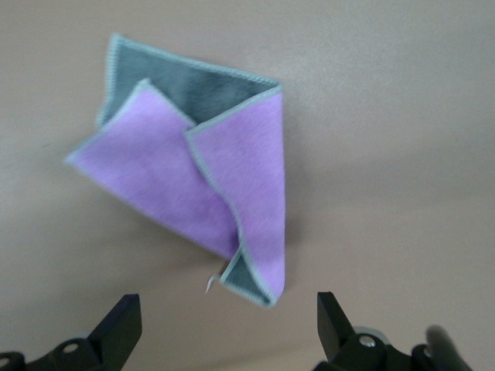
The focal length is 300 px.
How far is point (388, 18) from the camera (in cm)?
24.2
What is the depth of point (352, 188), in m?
0.275
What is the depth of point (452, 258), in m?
0.295
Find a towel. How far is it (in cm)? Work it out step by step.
Pixel: (186, 147)
Edge pixels: (97, 130), (284, 198)
Span in pixels = sqrt((284 - 97)^2 + (198 - 130)^2) = 199 px
Physical span ≈ 16.8 cm
Depth = focal length * physical span / span in pixels = 300 * 16.8 / 199 = 25.3 cm
